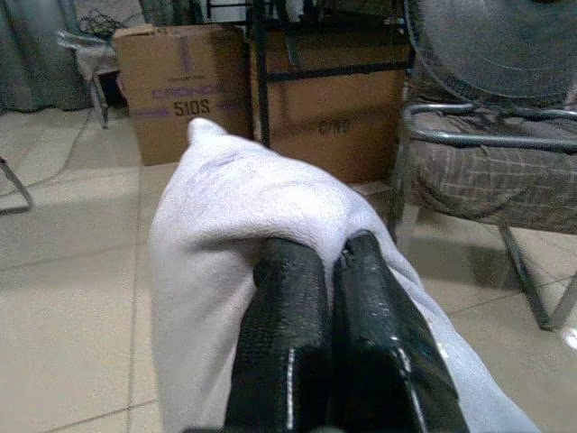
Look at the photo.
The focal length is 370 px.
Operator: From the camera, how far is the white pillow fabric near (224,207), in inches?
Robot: Maybe 3.9 inches.
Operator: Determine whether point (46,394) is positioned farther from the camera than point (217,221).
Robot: Yes
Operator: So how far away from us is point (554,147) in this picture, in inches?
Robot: Around 26.2 inches.
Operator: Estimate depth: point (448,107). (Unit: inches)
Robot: Approximately 34.4 inches.
